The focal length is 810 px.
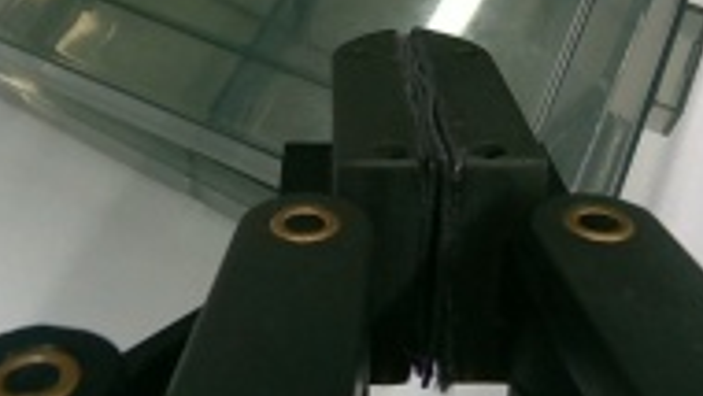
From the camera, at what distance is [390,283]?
0.294 ft

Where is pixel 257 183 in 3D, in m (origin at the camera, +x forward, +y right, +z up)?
(0.138, -0.016, 0.003)

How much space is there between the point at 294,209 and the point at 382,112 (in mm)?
20

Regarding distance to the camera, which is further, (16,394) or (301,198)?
(301,198)

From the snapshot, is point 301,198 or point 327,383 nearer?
point 327,383

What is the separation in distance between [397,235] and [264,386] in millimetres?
32

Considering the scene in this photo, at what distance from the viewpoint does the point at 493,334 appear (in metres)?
0.091

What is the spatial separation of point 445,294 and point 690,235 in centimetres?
12.6

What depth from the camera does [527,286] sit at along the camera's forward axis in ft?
0.268

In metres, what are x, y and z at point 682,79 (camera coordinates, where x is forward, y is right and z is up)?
(0.205, 0.085, 0.031)

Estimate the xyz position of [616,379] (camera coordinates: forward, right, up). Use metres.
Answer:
(0.062, 0.020, -0.014)

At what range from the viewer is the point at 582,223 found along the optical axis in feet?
0.267

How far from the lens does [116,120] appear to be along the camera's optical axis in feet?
0.461

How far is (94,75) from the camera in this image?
5.36 inches

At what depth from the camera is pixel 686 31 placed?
0.209 meters

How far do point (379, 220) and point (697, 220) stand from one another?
0.135 metres

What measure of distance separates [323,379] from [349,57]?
6.3 cm

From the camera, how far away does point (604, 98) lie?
6.09 inches

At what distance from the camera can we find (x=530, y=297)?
3.22 inches

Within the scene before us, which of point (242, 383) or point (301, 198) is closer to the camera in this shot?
point (242, 383)

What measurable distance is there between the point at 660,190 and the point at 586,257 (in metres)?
0.133
